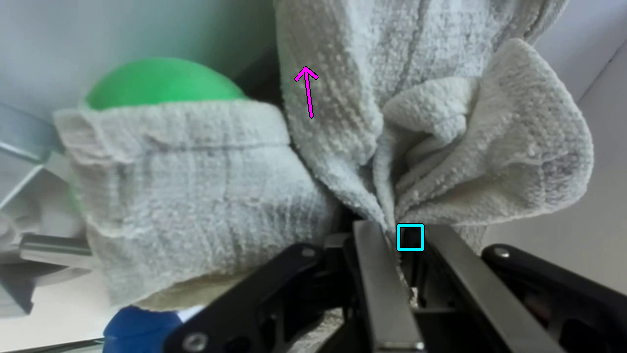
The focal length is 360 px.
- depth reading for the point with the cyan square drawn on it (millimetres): 146
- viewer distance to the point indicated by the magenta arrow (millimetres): 117
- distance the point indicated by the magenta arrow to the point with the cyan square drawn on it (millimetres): 78
